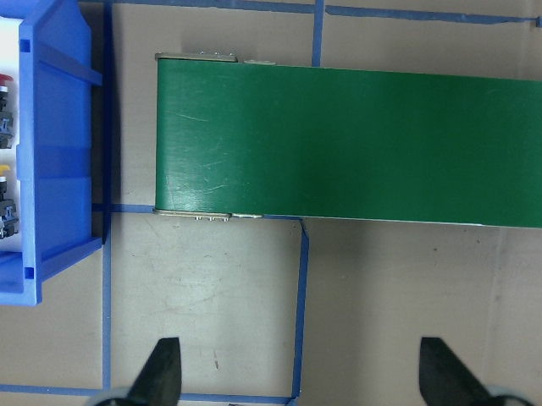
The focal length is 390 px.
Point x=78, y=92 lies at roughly 0.415 meters from the camera.
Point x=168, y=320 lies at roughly 0.485 meters from the camera.
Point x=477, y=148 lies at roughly 0.399 meters from the camera.
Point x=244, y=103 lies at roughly 0.391 meters from the camera.
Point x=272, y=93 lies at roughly 0.390 meters from the camera.
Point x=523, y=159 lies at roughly 0.400 meters from the camera.
